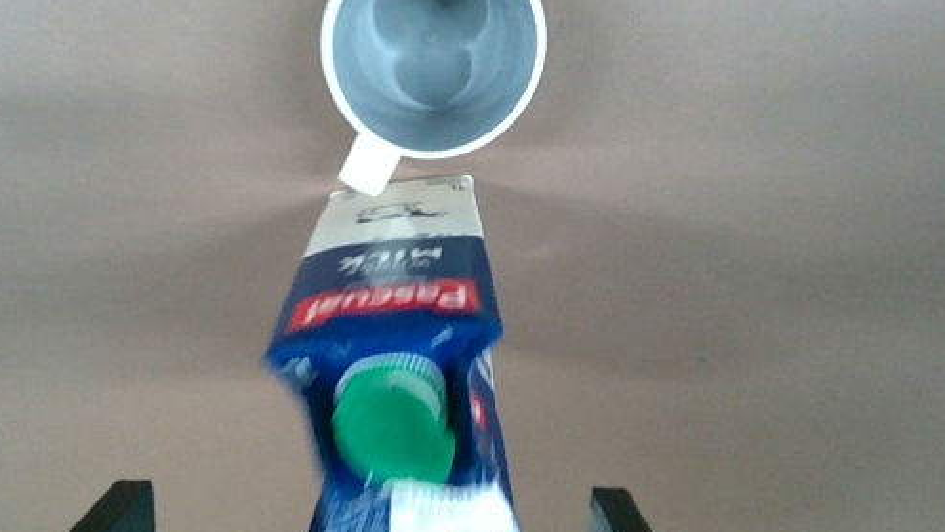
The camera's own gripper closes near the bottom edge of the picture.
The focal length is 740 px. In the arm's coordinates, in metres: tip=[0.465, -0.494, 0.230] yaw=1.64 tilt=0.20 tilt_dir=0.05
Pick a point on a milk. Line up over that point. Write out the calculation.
Milk: pixel (395, 395)
Where the gripper would land: (380, 445)
Error right in the image ≈ 0.004 m
Error up in the image ≈ 0.014 m
Image right, in the arm's axes = (cos(yaw), sin(yaw)) = (cos(1.64), sin(1.64)) = (-0.069, 0.998)
Image up, in the arm's axes = (-sin(yaw), cos(yaw)) = (-0.998, -0.069)
Move = error right × image right + error up × image up = 0.004 × (-0.069, 0.998) + 0.014 × (-0.998, -0.069) = (-0.014, 0.003) m
Target = tip + move = (0.465, -0.494) + (-0.014, 0.003) = (0.451, -0.491) m
Length of the move = √((-0.014)² + 0.003²) = 0.014 m
Already lined up (within 0.02 m)? 0.014 < 0.02, so yes
